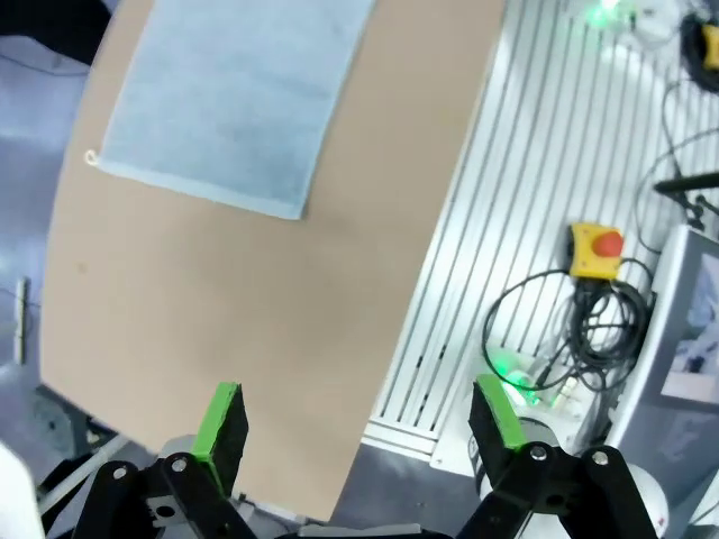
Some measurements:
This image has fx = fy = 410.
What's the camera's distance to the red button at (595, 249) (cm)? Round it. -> Relative to the camera, the red button at (595, 249) sits at a depth of 52 cm.
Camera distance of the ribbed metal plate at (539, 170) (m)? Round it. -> Relative to the camera, the ribbed metal plate at (539, 170) sits at a depth of 0.58 m.
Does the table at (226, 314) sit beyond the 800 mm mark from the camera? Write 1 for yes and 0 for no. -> 0
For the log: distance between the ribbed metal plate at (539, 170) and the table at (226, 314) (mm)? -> The actual distance between the ribbed metal plate at (539, 170) and the table at (226, 314) is close to 515 mm.
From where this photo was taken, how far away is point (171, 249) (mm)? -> Point (171, 249) sits 526 mm from the camera.
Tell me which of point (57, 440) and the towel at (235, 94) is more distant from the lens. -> From the camera's viewpoint, the farther of point (57, 440) and the towel at (235, 94) is point (57, 440).
